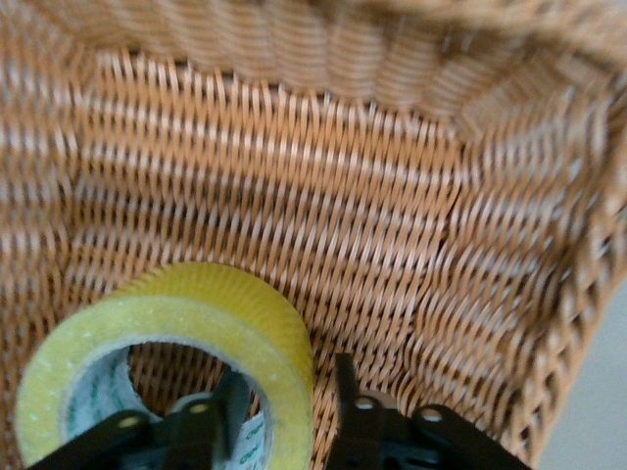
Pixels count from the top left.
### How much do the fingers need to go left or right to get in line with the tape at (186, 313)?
Left: 3.4 cm.

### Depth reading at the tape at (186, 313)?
13.0 cm.

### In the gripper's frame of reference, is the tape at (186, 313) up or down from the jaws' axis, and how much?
Up: 3.7 cm.

